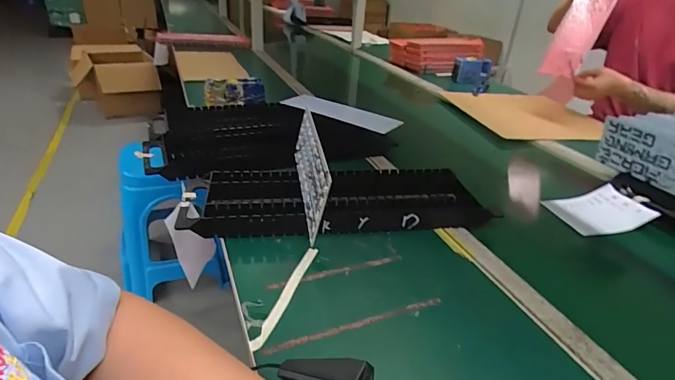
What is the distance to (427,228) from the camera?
0.597 metres

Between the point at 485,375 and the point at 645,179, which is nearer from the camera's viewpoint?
the point at 485,375

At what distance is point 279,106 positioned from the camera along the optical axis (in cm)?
96.4

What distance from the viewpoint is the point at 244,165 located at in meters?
0.689

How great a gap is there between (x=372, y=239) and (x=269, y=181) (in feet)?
0.619

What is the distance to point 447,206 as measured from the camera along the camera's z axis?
596 millimetres

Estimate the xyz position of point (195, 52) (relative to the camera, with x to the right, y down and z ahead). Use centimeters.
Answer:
(-54.1, -52.2, 158.1)

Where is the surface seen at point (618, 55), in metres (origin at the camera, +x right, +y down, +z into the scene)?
(0.855, -0.409, 1.265)

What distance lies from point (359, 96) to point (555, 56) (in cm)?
63.6

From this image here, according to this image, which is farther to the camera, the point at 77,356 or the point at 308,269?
the point at 308,269

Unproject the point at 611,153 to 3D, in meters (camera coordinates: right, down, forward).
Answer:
(0.518, -0.069, 0.779)

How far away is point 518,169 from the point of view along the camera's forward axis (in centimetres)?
133.6

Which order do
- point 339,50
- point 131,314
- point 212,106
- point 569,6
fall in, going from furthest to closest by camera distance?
point 339,50 → point 569,6 → point 212,106 → point 131,314

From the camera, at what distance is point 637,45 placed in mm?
1230

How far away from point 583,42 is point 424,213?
786mm

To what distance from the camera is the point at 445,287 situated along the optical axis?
0.485 metres

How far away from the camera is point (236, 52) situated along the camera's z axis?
5.284 ft

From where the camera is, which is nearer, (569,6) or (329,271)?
(329,271)

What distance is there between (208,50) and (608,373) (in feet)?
5.312

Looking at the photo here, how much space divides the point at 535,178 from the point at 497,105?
10.99 inches

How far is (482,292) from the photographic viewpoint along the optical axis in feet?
1.576

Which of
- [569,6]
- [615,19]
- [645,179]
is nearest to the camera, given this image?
[645,179]

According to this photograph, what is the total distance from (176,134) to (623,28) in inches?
52.61
